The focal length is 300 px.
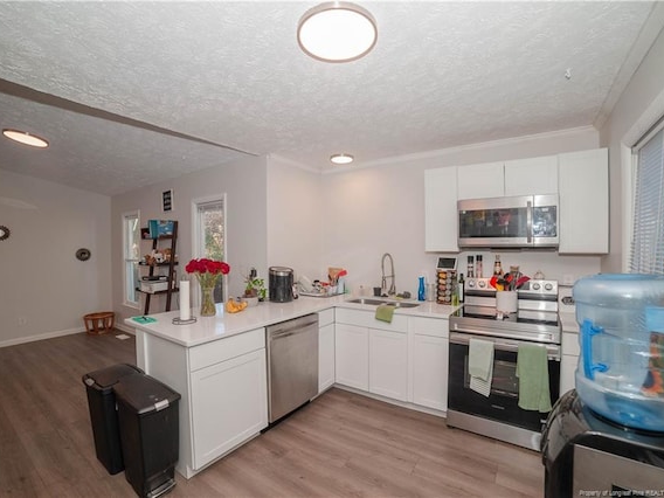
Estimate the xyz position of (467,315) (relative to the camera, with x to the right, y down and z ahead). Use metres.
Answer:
(1.21, 0.59, 2.67)

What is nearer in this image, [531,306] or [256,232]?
[531,306]

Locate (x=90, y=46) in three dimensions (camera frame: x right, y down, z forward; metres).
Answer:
(-1.29, -1.09, 1.60)

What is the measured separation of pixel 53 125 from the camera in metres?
3.06

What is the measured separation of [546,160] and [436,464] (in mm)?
2539

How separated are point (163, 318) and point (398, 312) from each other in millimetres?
2007

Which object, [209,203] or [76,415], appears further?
[209,203]

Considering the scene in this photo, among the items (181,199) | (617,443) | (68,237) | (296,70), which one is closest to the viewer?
(617,443)

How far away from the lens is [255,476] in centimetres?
197

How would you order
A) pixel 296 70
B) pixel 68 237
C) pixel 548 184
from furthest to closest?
1. pixel 68 237
2. pixel 548 184
3. pixel 296 70

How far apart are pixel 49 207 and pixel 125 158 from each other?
2.67 meters

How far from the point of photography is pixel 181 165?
399 centimetres

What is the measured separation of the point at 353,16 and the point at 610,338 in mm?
1696

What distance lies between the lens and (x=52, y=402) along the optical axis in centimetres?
300

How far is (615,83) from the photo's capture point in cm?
193

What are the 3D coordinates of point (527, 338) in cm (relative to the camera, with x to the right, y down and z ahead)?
(143, 65, 219)

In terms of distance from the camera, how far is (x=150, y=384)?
1.99 meters

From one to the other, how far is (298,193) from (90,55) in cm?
233

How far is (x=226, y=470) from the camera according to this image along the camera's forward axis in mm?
2032

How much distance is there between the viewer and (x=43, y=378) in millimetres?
3565

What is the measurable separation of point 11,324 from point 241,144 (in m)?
5.12

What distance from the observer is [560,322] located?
7.58ft

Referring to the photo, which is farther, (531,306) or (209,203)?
(209,203)
